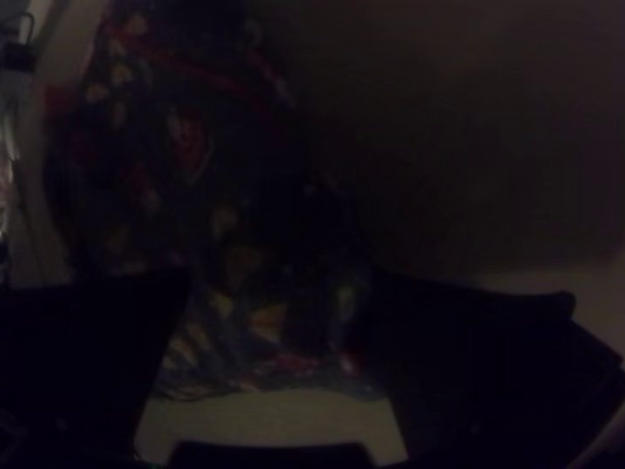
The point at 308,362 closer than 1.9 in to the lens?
no

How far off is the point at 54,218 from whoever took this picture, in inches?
5.4 in

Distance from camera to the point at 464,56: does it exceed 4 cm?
yes

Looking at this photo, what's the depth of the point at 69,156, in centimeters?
12.9 cm

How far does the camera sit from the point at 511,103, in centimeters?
9.2 cm

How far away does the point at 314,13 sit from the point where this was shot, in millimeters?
109 mm

